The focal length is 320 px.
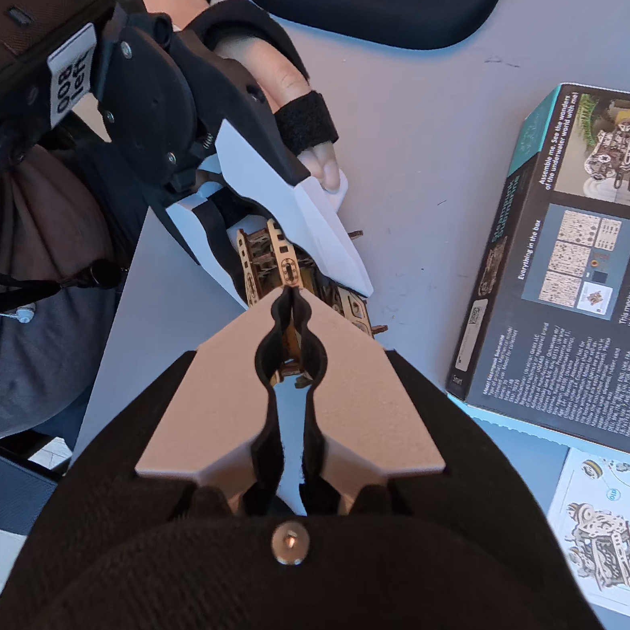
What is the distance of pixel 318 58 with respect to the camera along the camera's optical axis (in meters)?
0.23

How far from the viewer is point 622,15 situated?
0.22 m

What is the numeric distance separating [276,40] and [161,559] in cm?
20.8

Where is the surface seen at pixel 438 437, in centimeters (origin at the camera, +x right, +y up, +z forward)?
(2.7, -2.7, 7.2)

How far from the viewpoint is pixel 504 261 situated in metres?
0.19

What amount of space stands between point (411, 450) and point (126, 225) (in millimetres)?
420

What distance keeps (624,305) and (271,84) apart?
216 millimetres

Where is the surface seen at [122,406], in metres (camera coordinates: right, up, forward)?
(-0.153, -0.073, 0.245)

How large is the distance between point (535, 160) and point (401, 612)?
0.23 metres

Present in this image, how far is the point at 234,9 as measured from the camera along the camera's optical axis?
146mm

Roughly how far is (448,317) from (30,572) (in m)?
0.23

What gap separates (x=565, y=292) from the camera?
0.19m

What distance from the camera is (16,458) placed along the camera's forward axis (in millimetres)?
386

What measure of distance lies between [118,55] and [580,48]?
0.28 metres

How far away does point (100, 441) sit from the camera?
0.07 metres

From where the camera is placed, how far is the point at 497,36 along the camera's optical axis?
227 mm

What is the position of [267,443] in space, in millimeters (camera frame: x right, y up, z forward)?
(-11, -29, 71)

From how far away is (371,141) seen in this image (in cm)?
23.3
